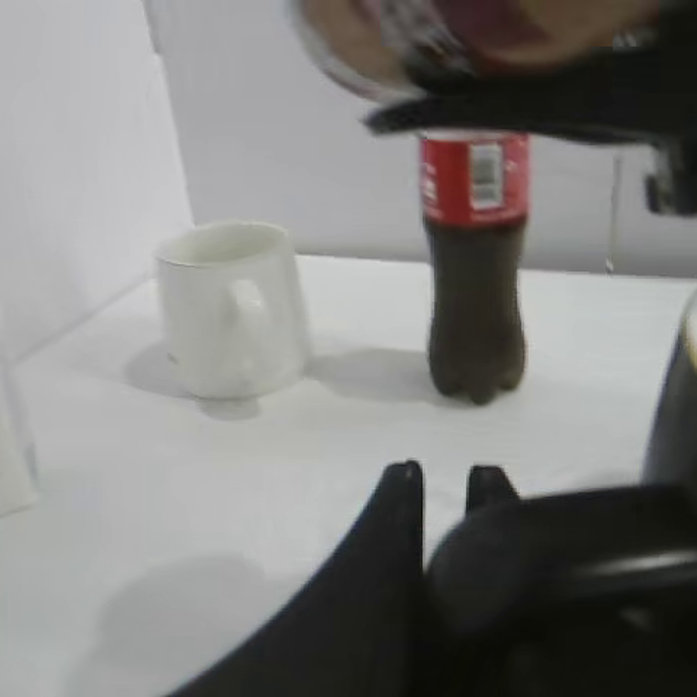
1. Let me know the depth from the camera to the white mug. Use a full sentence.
The distance between the lens and the white mug is 0.407 meters.
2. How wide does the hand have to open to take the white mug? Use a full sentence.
The breadth of the white mug is about 0.084 meters.
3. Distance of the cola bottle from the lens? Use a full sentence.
Measured from the camera, the cola bottle is 0.401 meters away.
